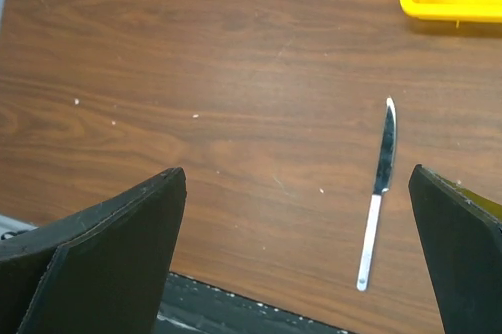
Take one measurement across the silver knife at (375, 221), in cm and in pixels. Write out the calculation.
Real size ≈ 22.6 cm
Opposite edges: (364, 290), (394, 106)
Apparent size = √((394 − 364)² + (290 − 106)²) = 186 px
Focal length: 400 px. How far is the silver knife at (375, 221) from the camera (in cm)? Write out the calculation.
Depth = focal length × real size ÷ apparent size = 400 × 22.6 ÷ 186 = 48.6 cm
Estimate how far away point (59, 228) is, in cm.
8.7
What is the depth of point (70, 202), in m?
0.639
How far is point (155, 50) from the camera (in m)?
0.605
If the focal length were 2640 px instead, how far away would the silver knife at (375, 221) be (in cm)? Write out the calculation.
Depth = focal length × real size ÷ apparent size = 2640 × 22.6 ÷ 186 = 320.8 cm
